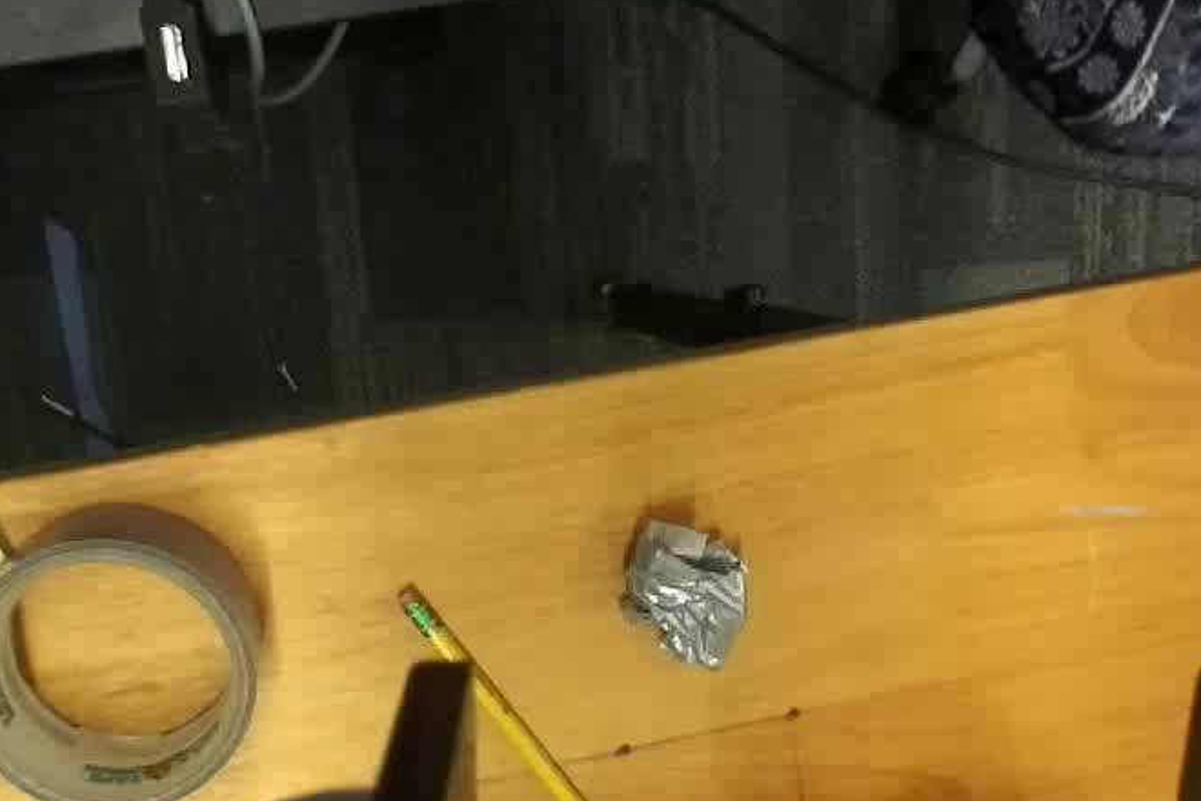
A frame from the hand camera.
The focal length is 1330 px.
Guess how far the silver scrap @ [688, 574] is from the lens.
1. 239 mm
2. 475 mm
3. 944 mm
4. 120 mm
2
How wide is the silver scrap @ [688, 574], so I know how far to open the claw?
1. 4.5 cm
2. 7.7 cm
1
